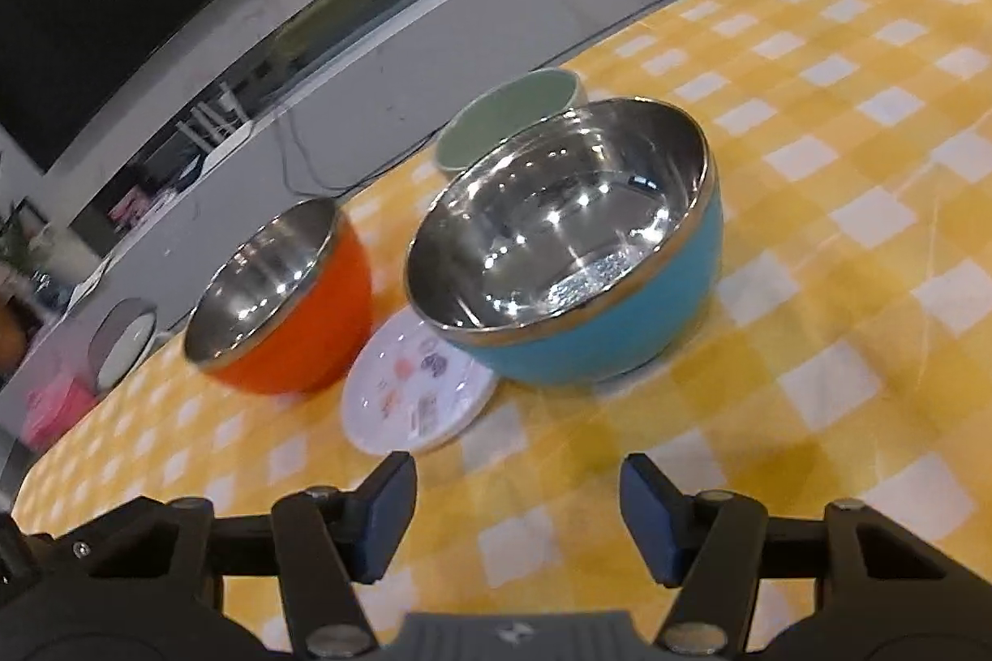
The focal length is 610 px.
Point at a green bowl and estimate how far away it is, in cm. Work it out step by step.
Pixel: (517, 105)
Opposite edges: (434, 155), (576, 74)
Span in pixels = sqrt((576 - 434)^2 + (155 - 74)^2) = 163 px
Physical span ≈ 9.5 cm
Distance = focal length * physical span / span in pixels = 610 * 9.5 / 163 = 35.6 cm
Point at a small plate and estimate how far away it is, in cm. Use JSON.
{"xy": [413, 391], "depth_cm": 29.6}
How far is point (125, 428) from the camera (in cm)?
47.7
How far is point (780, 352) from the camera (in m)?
0.21
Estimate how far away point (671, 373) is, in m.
0.23
